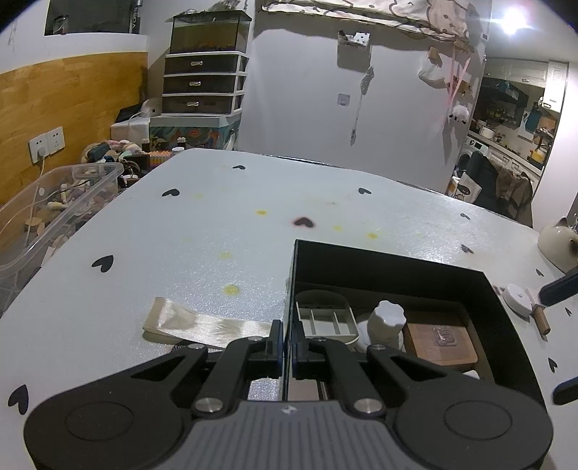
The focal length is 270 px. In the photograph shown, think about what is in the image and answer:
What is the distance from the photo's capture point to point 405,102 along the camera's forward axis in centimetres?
103.5

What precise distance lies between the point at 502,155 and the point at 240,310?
2928mm

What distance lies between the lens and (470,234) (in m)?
0.452

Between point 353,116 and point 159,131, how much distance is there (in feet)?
2.899

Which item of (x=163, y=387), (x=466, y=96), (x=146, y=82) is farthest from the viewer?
(x=146, y=82)

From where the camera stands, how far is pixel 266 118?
3.854ft

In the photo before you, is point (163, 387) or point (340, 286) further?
point (340, 286)

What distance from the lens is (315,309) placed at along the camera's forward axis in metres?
0.227

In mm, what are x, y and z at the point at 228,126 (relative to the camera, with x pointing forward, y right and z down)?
(1027, -258, -583)

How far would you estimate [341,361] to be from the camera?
3.18 inches

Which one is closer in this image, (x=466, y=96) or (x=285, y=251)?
(x=285, y=251)

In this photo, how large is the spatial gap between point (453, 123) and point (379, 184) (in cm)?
96.7

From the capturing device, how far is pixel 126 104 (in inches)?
37.90

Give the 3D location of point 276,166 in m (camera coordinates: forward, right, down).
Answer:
(0.539, -0.026, -0.202)

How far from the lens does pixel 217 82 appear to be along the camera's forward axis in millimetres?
890

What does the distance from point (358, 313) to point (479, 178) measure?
127.1cm

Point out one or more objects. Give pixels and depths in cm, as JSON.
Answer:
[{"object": "ribbon", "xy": [202, 322], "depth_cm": 22.2}, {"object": "black box", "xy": [394, 268], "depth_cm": 23.0}]

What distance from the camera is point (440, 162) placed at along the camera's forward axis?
3.893 feet
